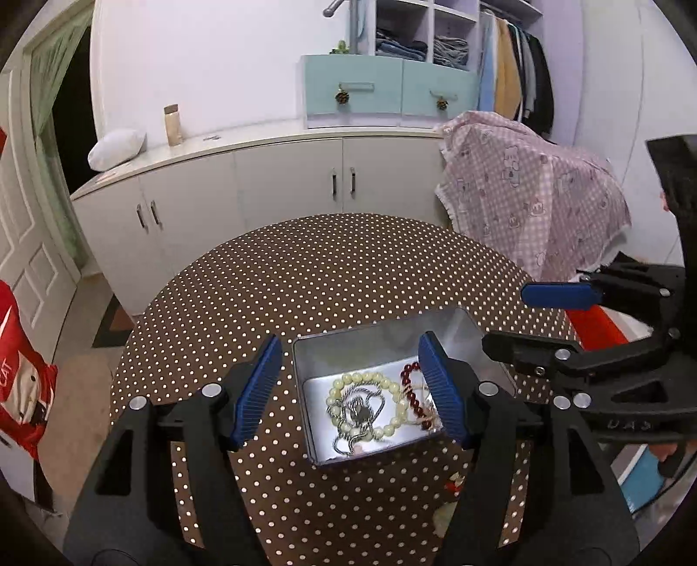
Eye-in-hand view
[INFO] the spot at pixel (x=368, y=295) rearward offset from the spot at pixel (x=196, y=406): 25.3 centimetres
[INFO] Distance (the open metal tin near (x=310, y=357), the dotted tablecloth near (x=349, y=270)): 16.7 centimetres
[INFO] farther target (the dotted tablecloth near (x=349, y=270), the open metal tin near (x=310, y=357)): The dotted tablecloth
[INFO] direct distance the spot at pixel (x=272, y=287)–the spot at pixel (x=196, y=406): 26.6 centimetres
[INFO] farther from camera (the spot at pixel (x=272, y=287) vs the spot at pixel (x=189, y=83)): The spot at pixel (x=189, y=83)
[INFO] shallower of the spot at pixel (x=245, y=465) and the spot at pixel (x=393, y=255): The spot at pixel (x=245, y=465)
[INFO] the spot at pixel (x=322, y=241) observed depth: 40.4 centimetres
